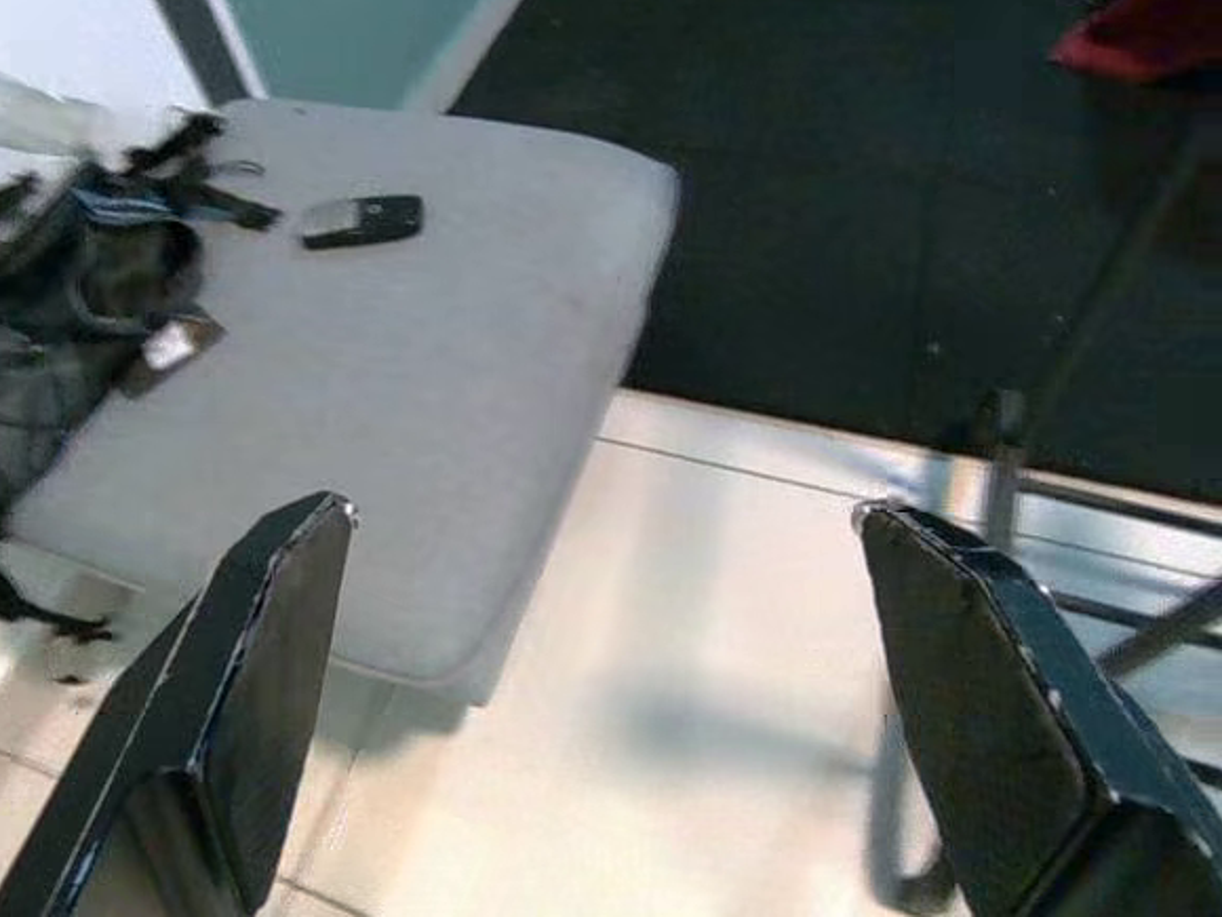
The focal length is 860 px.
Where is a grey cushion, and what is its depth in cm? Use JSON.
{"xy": [426, 378], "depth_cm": 59.7}
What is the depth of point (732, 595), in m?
0.82
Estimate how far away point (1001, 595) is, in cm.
8.2
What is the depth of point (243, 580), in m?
0.08
